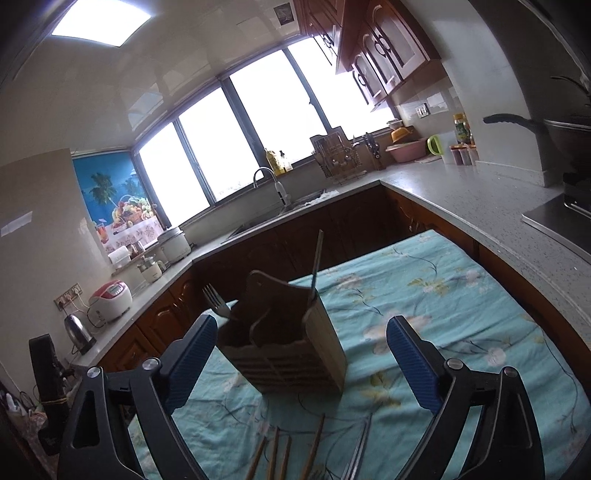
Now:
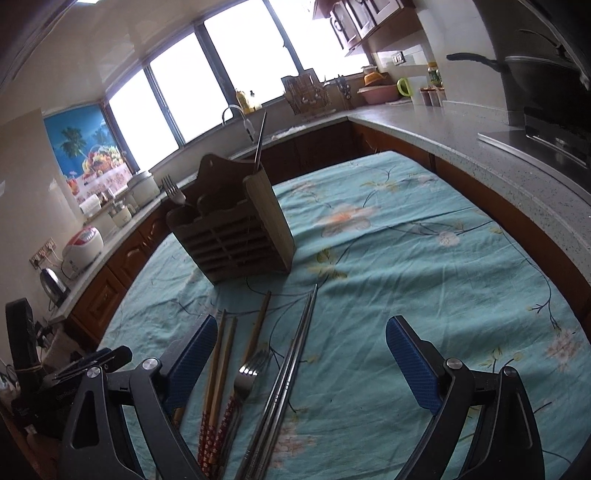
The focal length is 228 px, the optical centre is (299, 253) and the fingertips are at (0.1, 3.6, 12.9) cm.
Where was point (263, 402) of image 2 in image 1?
out of view
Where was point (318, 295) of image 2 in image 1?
[372, 422]
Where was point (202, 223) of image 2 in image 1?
[255, 351]
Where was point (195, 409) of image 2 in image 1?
out of view
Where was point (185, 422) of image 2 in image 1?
out of view
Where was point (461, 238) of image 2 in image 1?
[508, 354]
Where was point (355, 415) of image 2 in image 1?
out of view
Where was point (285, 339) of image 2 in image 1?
[341, 462]
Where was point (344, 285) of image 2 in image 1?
[398, 414]
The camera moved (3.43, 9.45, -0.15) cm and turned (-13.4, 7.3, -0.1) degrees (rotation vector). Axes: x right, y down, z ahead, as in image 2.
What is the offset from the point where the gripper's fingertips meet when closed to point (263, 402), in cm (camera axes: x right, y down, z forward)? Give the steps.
In image 1: out of view, so can't triangulate
Estimated depth: about 16.5 cm
Right of the camera: about -3.2 cm
Down from the camera: about 12.9 cm
From the fingertips = (right, down, depth) - fingertips = (-3.2, 12.9, 16.5) - (0.1, 3.6, 12.9) = (-3.3, 9.3, 3.6) cm
Between the fingers? no
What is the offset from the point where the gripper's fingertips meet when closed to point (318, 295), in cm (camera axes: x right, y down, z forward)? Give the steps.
In image 1: (372, 422)
Lens distortion: too large to triangulate
Estimated depth: about 24.3 cm
Right of the camera = (x - centre x) * depth / focal length = (318 - 299) * 24.3 / 228 = 2.0 cm
Down from the camera = (y - centre y) * depth / focal length = (295 - 253) * 24.3 / 228 = 4.5 cm
From the fingertips = (right, down, depth) - fingertips = (2.0, 4.5, 24.3) - (0.1, 3.6, 12.9) = (1.9, 0.9, 11.4) cm
Between the fingers? no
